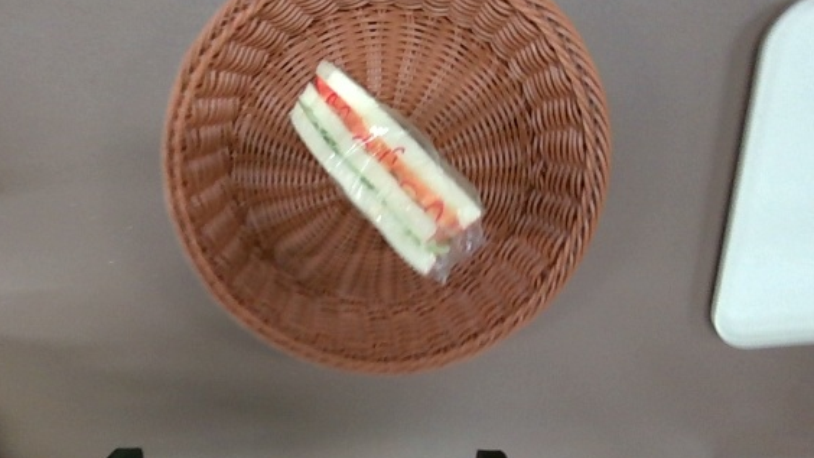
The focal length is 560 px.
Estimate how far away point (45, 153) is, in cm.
41.8
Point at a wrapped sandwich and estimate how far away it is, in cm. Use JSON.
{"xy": [384, 165], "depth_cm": 32.3}
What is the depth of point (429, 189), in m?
0.309
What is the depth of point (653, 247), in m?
0.442
